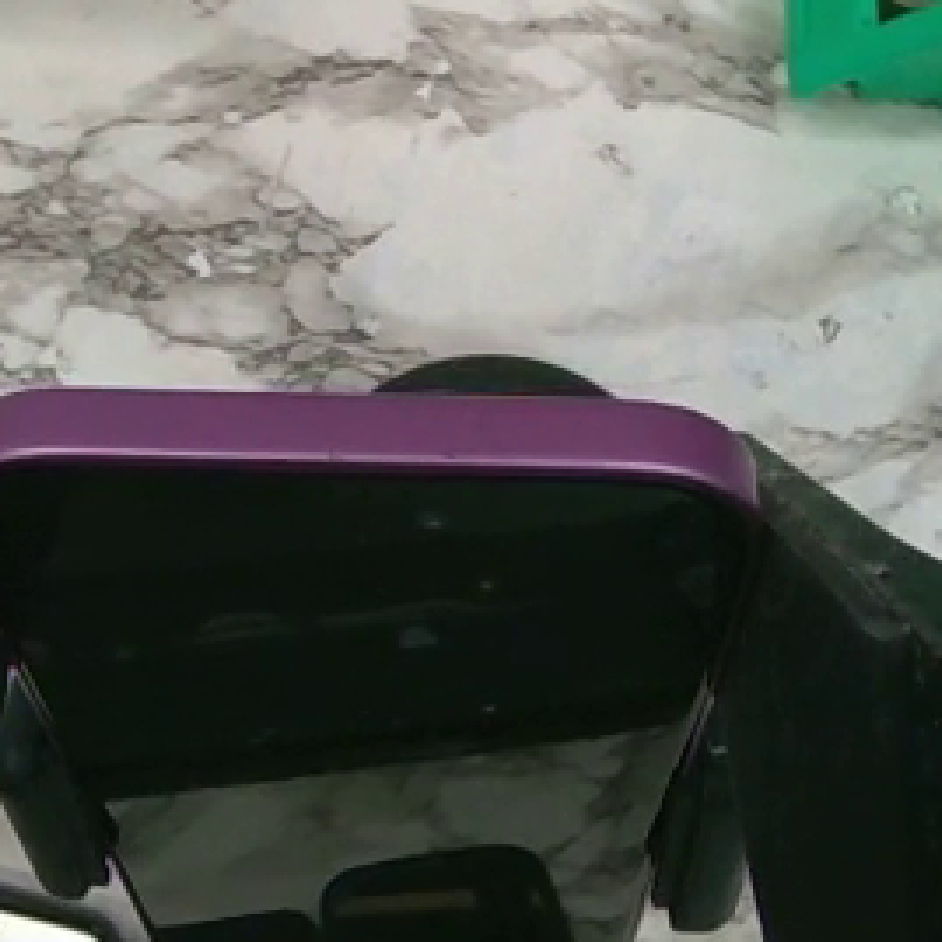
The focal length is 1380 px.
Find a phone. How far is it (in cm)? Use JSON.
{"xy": [372, 656], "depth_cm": 13.5}
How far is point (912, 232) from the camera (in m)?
0.400
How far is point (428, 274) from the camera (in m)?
0.408
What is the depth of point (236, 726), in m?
0.146
